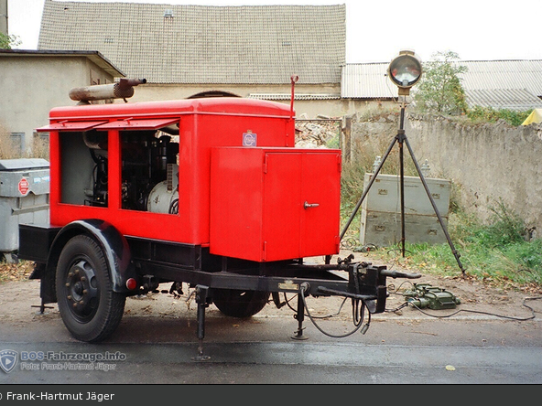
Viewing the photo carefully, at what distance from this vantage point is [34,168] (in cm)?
984

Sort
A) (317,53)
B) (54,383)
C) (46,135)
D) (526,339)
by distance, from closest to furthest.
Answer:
(54,383), (526,339), (46,135), (317,53)

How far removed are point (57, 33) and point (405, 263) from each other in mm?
33583

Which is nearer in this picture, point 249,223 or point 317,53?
point 249,223

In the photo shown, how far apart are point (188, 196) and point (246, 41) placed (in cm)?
3494

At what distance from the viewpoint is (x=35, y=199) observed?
9818 mm

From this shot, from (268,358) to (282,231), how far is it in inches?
47.7

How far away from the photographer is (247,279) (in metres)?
5.21

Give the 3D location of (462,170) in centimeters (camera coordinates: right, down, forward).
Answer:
(375, -64, 1258)

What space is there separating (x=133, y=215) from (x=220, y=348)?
1.46m

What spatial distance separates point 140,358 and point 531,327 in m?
3.98

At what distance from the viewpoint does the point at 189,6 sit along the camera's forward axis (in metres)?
40.7

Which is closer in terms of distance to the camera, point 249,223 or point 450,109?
point 249,223

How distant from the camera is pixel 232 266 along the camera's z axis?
5508 mm

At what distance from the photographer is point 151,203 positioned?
19.8 ft

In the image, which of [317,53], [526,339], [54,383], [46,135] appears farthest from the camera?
[317,53]

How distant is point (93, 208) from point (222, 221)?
167cm

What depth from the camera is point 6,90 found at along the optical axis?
2009cm

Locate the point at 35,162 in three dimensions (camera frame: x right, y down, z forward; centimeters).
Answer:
(-366, -63, 999)

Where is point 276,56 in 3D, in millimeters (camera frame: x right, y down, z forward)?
(298, -8688, 38062)

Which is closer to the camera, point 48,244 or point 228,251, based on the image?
point 228,251

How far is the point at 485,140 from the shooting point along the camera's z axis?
1153 centimetres

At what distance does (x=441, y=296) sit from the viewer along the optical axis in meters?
7.36
